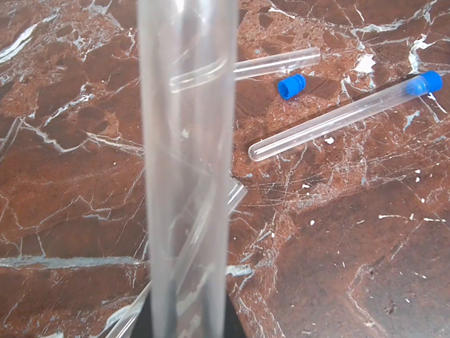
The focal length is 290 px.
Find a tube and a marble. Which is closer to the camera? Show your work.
Tube: pixel (422, 84), depth ≈ 22.8 cm
Marble: pixel (414, 262), depth ≈ 19.6 cm
Depths: 19.6 < 22.8
Answer: marble
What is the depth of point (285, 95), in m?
0.250
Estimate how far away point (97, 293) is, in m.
0.219
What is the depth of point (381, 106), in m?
0.230
